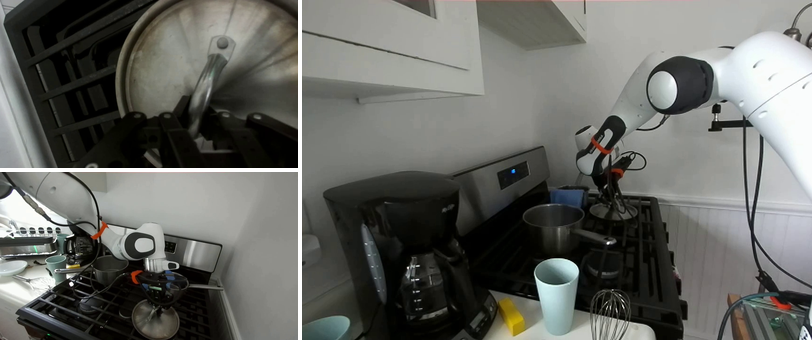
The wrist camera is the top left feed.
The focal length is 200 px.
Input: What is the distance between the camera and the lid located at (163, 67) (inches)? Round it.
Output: approximately 7 in
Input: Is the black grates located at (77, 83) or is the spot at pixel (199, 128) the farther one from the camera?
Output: the black grates located at (77, 83)
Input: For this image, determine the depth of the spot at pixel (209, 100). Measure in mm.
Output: approximately 146 mm
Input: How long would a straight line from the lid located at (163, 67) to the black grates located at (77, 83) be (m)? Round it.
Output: approximately 0.12 m
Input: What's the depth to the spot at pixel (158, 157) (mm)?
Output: approximately 186 mm
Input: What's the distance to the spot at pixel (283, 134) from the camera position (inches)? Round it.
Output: approximately 4 in
